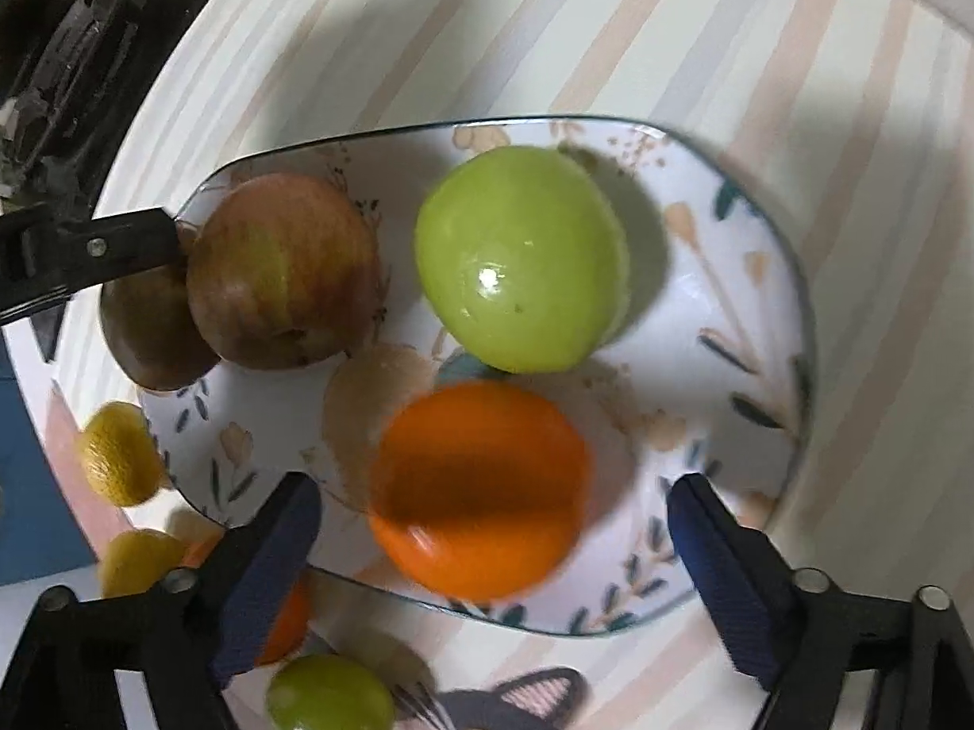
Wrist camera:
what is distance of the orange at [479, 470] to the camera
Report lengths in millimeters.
114 mm or so.

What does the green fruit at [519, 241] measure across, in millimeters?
Something like 51 mm.

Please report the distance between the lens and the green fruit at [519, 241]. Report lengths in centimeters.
Looks like 11.0 cm.

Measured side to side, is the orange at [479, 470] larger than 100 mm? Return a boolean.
False

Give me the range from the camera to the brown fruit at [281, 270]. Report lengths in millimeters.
The brown fruit at [281, 270] sits about 128 mm away.

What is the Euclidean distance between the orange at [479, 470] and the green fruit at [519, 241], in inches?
The distance is about 2.1 in.

